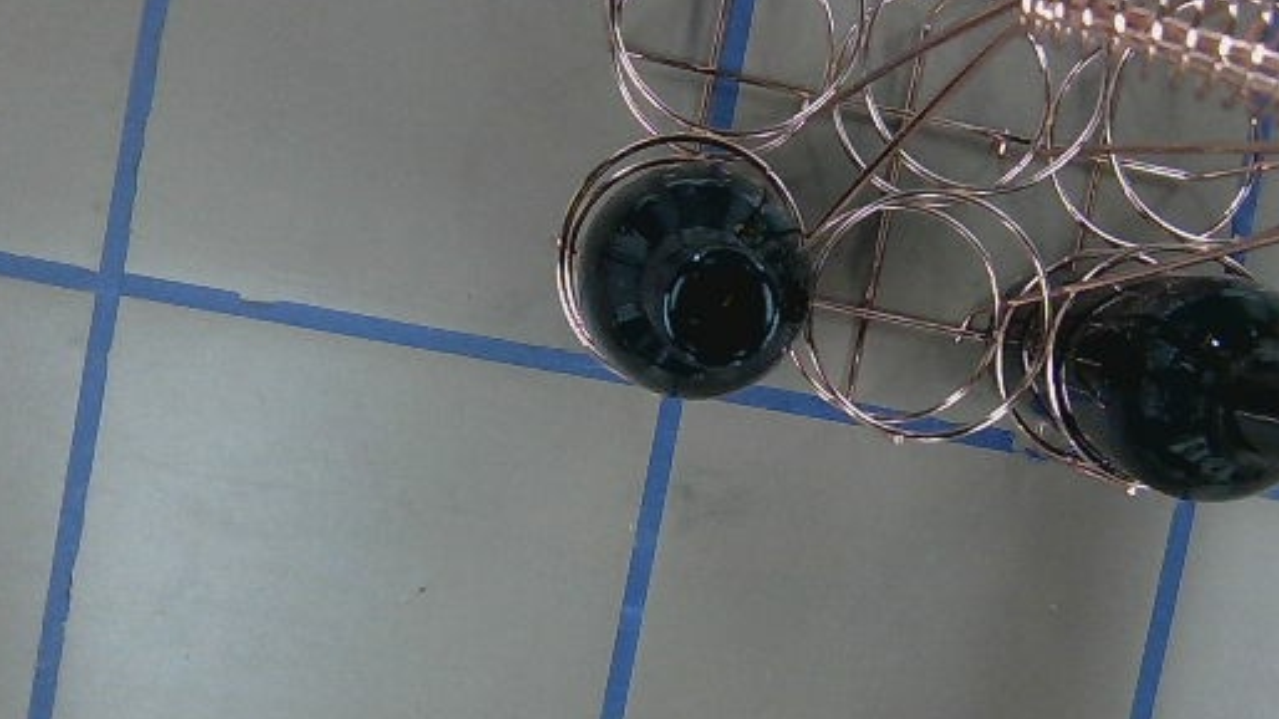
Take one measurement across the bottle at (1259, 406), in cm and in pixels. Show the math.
Actual size ~ 6.3 cm
Edge pixels: (1257, 490), (1262, 289)
Size in the image = sqrt((1262 - 1257)**2 + (490 - 289)**2) = 201 px
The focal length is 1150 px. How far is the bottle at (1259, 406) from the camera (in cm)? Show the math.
Distance from the camera = focal length * actual size / size in the image = 1150 * 6.3 / 201 = 36.0 cm
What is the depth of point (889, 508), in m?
0.509
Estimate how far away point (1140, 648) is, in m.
0.520
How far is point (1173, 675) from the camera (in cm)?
52.2
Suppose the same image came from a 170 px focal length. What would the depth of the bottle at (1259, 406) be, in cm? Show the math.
Distance from the camera = focal length * actual size / size in the image = 170 * 6.3 / 201 = 5.3 cm
